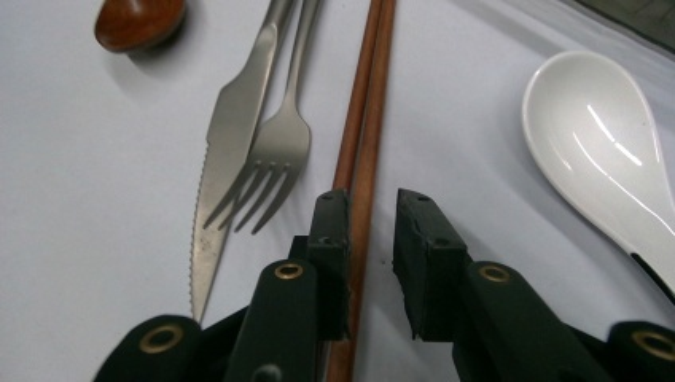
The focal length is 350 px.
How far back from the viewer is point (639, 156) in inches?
4.48

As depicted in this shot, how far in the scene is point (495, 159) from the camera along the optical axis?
0.126 meters

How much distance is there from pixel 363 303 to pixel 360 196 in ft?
0.119

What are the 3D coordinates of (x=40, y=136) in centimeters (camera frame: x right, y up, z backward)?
(-13.4, 2.5, -15.5)

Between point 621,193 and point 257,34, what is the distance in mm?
159

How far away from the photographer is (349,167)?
131 millimetres

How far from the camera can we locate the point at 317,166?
5.26 inches

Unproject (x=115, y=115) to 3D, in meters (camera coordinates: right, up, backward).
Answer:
(-0.100, 0.034, -0.155)

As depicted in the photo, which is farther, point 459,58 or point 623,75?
point 459,58

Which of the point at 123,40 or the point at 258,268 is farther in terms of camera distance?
the point at 123,40

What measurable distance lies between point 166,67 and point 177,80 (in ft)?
0.036

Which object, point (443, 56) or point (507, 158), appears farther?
point (443, 56)

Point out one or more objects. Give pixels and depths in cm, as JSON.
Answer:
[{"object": "white ceramic spoon", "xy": [600, 136], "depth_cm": 11.7}, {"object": "steel fork", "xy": [280, 147], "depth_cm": 13.7}]

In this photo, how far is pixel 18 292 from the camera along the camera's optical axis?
5.02 inches

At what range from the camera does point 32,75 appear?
0.171 metres

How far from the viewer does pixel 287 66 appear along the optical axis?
15.3 cm

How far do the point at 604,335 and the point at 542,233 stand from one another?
3.3cm

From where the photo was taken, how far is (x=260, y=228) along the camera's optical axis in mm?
126
